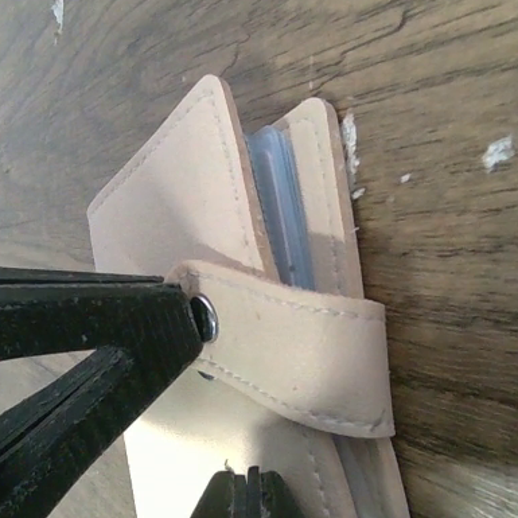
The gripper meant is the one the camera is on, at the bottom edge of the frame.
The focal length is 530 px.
[request] Could you work out the full three-part move from my fingertips to the strap in centimetres? Digits only. Positive means right and up and forward.
[reply] [0.9, 3.1, 0.1]
